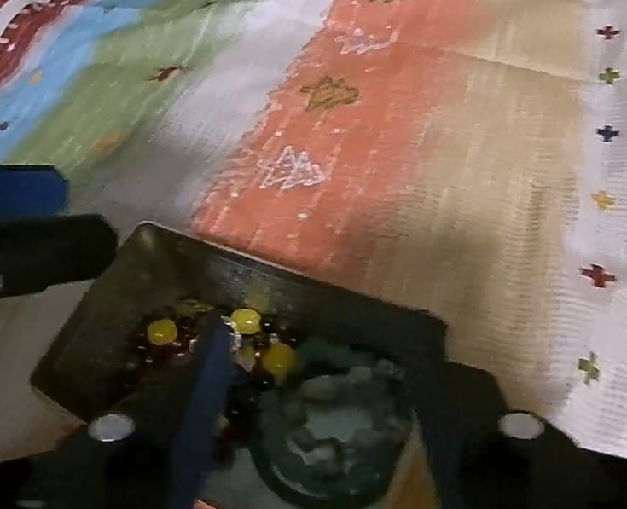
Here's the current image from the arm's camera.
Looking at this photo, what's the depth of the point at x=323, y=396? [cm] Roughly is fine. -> 23 centimeters
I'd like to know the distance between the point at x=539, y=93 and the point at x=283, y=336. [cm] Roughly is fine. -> 24 centimeters
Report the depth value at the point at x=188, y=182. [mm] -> 315 millimeters
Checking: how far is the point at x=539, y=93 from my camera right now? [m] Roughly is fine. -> 0.32 meters
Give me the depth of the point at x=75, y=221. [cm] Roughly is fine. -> 12 centimeters
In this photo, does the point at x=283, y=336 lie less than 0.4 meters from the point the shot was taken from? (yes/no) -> yes
